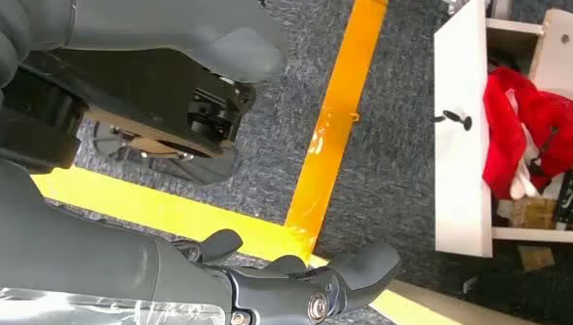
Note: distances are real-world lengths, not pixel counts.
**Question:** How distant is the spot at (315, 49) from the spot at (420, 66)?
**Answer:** ~228 mm.

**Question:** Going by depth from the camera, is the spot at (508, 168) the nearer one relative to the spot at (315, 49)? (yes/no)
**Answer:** Yes.

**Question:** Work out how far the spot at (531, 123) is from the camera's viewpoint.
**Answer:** ~712 mm.

